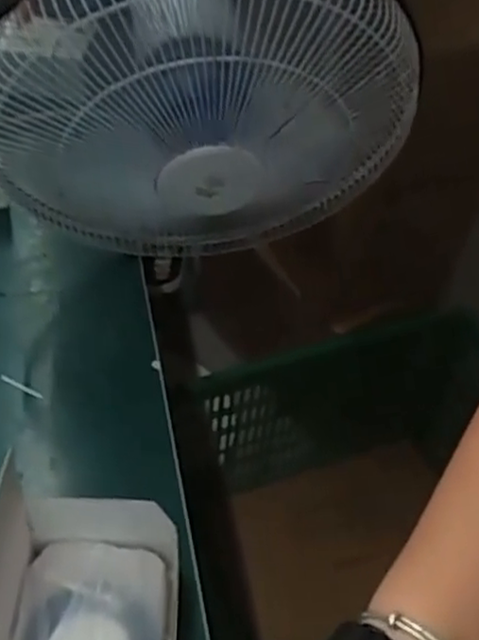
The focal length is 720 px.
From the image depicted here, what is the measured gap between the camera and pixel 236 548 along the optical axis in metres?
1.387

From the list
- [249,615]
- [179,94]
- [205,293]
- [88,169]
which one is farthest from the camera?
[205,293]

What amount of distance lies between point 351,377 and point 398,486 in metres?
0.296

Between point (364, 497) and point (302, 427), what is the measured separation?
0.220m

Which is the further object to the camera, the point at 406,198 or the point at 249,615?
the point at 249,615

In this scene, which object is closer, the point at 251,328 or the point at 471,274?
the point at 471,274

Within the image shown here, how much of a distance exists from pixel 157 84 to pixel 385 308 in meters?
0.906

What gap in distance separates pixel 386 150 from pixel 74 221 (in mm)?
356

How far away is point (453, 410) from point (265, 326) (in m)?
0.571

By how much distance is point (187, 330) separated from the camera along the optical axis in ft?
5.693

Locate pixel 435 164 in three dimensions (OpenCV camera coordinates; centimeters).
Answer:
(31.7, -25.2, 116.0)

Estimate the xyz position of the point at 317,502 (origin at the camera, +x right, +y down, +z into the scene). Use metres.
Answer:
(0.160, 0.371, 1.449)

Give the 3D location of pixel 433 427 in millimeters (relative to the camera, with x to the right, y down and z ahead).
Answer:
(411, 229, 1509)

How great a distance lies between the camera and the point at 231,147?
2.078 feet

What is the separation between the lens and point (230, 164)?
2.148 ft

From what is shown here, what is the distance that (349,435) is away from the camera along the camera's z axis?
1460 mm

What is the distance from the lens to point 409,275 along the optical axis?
1.388m

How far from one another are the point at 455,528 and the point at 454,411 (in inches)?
47.73

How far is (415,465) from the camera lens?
1530mm

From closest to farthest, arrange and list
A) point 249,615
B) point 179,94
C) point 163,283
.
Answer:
point 179,94
point 163,283
point 249,615

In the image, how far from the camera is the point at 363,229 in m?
1.255

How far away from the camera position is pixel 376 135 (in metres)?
0.739

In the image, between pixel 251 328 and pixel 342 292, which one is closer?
pixel 342 292
